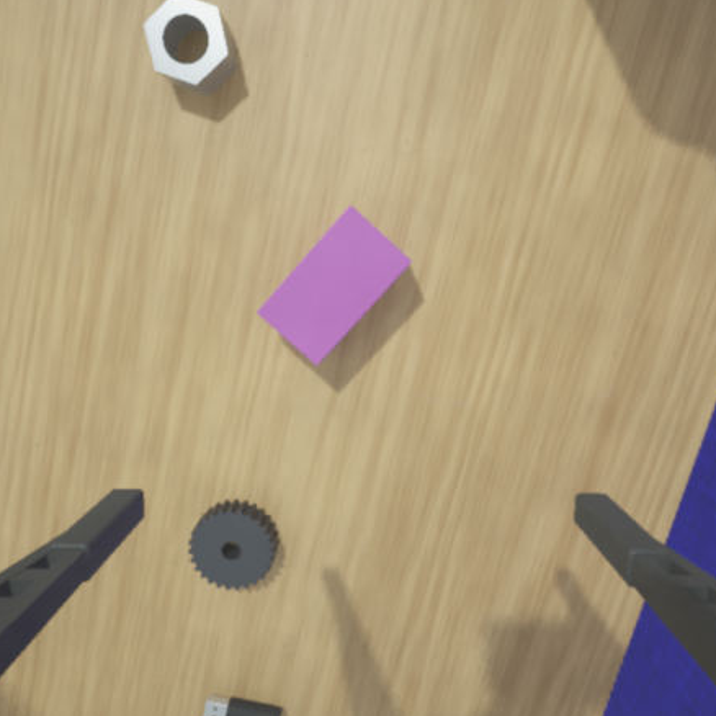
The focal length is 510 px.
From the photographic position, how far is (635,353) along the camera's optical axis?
24.5 cm

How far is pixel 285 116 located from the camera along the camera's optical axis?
0.229 m

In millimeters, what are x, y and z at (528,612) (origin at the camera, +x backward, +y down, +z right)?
(-276, 134, 91)

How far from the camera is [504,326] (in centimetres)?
24.5

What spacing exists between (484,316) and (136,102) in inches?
7.55

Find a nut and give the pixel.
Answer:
(172, 33)

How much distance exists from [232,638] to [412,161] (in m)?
0.266

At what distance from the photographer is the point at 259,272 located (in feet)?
0.799

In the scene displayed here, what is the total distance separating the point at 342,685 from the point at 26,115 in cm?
33.2

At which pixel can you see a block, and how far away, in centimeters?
(334,285), 21.7 centimeters

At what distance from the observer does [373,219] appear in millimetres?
237

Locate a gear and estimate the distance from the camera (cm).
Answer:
(229, 556), 26.4 cm

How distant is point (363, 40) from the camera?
221 mm

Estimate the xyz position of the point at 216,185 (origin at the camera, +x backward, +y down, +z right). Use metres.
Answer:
(-0.236, -0.082, -0.067)

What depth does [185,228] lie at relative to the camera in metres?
0.241

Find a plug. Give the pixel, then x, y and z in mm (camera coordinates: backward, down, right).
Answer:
[244, 715], at (-283, 190, -61)

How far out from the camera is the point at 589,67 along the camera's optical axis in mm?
220
